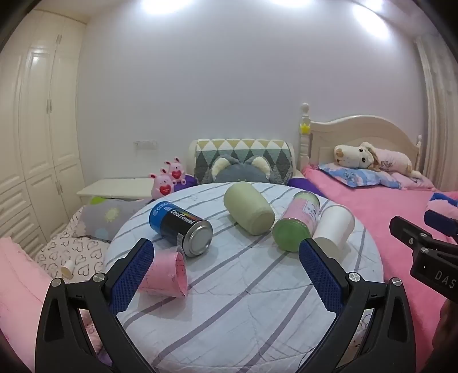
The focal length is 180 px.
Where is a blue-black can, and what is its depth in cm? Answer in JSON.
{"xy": [180, 227], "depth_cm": 25.5}
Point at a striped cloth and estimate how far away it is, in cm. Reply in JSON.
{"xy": [252, 312], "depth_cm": 16.8}
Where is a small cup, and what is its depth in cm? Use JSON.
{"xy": [336, 224], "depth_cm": 23.3}
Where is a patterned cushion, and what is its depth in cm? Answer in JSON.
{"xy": [275, 150], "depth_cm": 114.2}
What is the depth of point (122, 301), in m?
0.062
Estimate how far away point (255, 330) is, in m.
0.145
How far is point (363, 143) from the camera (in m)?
1.081
